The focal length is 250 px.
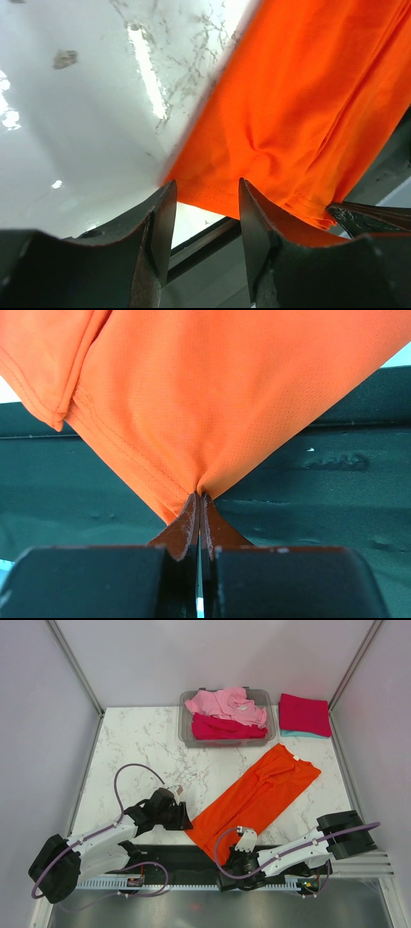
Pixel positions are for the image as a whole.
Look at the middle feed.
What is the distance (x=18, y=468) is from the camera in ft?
0.660

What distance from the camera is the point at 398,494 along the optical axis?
119mm

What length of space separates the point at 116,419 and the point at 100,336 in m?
0.046

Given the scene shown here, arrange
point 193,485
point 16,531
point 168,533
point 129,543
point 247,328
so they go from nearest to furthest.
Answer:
1. point 168,533
2. point 247,328
3. point 193,485
4. point 129,543
5. point 16,531

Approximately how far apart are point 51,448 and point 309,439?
0.577 ft

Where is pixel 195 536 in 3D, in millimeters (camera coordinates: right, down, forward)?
(-3, 24, 85)

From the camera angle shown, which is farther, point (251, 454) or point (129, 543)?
point (129, 543)

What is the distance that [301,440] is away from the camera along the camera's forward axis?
127mm

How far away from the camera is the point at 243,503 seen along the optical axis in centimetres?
14.6

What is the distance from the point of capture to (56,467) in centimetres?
18.7

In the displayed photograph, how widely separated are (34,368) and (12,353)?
2.1 cm

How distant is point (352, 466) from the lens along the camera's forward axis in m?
0.122

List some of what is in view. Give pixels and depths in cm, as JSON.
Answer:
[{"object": "orange cloth", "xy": [225, 393], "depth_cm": 12.6}]

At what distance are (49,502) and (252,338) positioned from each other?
190mm

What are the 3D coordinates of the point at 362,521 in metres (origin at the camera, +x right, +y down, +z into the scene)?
(0.081, 0.029, 0.127)

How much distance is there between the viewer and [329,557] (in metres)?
0.033

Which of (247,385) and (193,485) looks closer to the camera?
(247,385)

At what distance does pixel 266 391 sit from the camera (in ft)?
0.386
